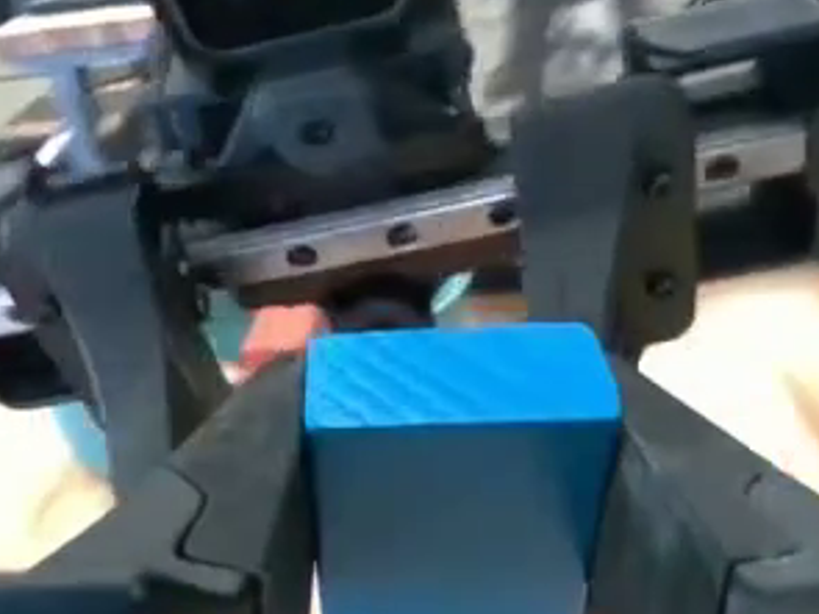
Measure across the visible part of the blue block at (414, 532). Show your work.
Actual span ~ 2.8 cm
Opposite edges: (317, 532), (592, 532)
Span in pixels = 592 - 317 = 275 px
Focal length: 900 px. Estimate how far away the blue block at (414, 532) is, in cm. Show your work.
Distance from the camera = focal length * actual span / span in pixels = 900 * 2.8 / 275 = 9.2 cm
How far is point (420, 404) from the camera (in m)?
0.083
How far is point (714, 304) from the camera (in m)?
0.480
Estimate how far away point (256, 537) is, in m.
0.067
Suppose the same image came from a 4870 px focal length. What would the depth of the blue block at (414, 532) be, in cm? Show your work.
Distance from the camera = focal length * actual span / span in pixels = 4870 * 2.8 / 275 = 49.6 cm
